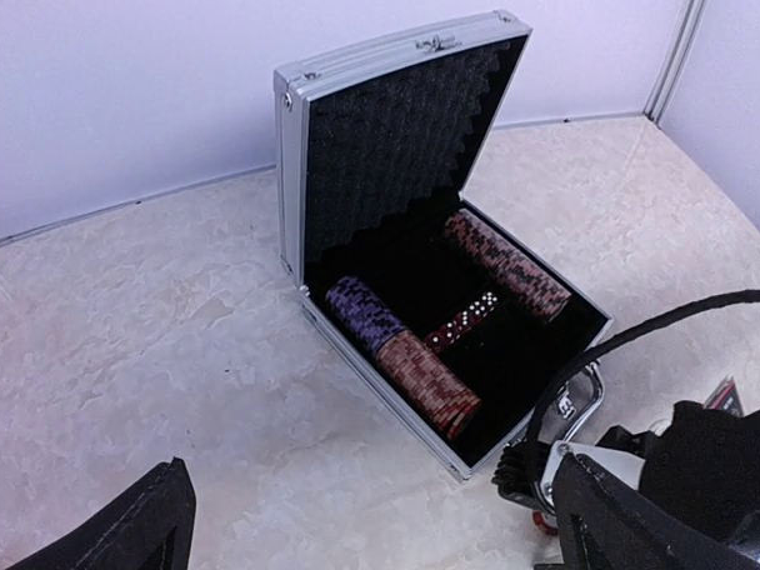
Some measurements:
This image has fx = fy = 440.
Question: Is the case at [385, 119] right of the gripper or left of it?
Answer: Right.

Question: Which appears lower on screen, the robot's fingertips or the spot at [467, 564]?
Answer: The spot at [467, 564].

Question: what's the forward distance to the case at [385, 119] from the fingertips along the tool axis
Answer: About 24.4 cm.

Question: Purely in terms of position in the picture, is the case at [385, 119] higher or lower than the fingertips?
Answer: Higher.

